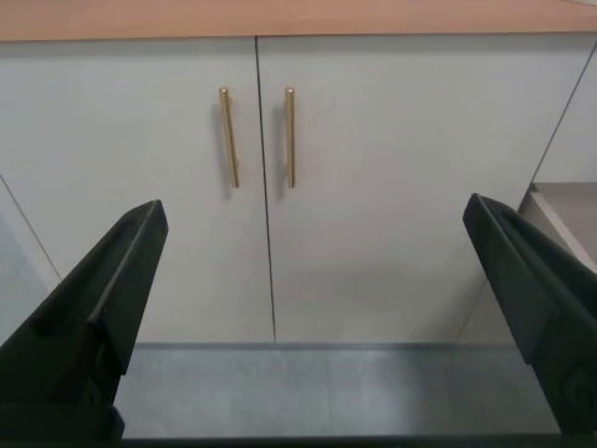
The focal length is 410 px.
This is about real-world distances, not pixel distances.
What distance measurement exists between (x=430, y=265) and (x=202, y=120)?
18.49 inches

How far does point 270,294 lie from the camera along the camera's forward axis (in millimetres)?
772

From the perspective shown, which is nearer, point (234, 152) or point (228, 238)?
point (234, 152)

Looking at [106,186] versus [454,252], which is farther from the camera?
[454,252]

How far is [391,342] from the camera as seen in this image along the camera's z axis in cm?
96.9

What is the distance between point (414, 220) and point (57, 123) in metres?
0.550

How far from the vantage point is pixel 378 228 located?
665 mm

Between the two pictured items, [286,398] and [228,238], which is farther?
[286,398]

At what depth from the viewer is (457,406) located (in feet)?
2.903

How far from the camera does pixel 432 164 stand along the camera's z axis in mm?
584

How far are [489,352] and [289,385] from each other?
503mm

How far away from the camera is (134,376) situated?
919 millimetres

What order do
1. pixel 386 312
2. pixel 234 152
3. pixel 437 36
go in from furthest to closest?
pixel 386 312
pixel 234 152
pixel 437 36

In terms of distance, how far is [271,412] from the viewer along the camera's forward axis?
0.869 meters

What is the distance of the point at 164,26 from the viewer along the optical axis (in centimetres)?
44.7

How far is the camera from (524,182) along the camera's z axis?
0.608 meters

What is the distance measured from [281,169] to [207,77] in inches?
6.50

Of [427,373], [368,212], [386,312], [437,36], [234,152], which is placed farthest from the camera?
[427,373]

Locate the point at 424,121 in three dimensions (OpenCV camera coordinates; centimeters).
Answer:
(17.0, -13.8, 53.9)

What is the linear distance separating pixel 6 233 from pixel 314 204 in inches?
20.36

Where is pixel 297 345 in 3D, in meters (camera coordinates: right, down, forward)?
(-0.002, 0.298, 0.966)

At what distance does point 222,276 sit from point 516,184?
51.7cm

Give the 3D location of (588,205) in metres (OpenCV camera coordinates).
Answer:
(0.472, -0.029, 0.647)
